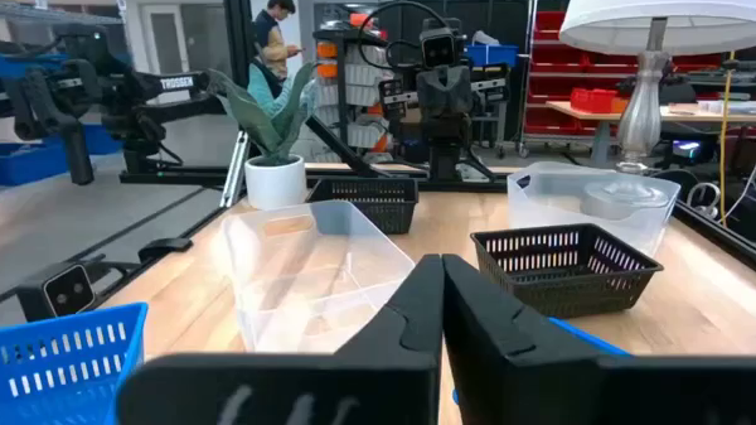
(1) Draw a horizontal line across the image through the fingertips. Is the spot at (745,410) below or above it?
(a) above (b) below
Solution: b
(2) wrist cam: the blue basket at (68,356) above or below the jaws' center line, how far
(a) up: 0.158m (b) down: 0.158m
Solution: b
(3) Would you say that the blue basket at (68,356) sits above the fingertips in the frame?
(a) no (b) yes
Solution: a
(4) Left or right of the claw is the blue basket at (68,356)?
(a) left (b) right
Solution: a
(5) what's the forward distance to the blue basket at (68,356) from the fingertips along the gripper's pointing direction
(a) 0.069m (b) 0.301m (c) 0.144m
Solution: c
